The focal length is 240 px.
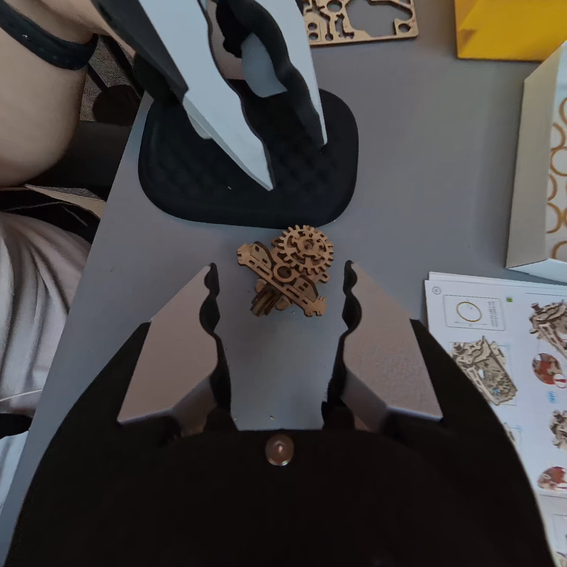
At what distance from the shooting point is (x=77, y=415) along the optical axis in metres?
0.06

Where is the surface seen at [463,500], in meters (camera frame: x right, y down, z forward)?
(0.033, 0.040, 0.043)

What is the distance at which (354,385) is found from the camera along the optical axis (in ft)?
0.22

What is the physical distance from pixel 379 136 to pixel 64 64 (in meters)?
0.27

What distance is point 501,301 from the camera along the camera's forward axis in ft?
0.62

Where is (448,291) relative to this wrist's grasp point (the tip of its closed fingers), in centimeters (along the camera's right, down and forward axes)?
(13.6, 1.9, 4.0)

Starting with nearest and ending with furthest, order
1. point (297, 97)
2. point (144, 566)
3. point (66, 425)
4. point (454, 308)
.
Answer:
point (144, 566) < point (66, 425) < point (297, 97) < point (454, 308)

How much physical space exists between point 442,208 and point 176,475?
248 millimetres

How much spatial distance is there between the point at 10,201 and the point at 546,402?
2.161ft

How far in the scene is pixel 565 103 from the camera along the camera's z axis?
0.22 metres

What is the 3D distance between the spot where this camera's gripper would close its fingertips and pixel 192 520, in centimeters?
12.5

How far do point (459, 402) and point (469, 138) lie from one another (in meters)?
0.25

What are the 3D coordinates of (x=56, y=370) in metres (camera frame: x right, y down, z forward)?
(-0.182, 0.070, 0.191)

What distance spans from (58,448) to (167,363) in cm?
2.8

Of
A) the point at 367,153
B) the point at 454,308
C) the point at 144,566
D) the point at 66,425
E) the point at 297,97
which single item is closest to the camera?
the point at 144,566

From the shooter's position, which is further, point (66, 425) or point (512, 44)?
point (512, 44)

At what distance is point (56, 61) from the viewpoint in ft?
0.61

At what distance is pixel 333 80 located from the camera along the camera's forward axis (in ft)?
0.74

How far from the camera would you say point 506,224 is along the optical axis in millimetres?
204

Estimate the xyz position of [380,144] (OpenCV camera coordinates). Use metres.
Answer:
(0.088, -0.126, 0.216)

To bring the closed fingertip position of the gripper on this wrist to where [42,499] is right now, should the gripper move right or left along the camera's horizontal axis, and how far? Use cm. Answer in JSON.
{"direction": "left", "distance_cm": 4.5}

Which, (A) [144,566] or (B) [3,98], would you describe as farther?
(B) [3,98]

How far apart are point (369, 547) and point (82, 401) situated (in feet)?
0.24

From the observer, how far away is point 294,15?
5.12 inches

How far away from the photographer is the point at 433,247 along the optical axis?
0.20m

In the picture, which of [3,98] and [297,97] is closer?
[297,97]

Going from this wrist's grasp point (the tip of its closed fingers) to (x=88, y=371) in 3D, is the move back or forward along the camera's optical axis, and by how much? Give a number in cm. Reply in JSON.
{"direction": "forward", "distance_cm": 3.8}
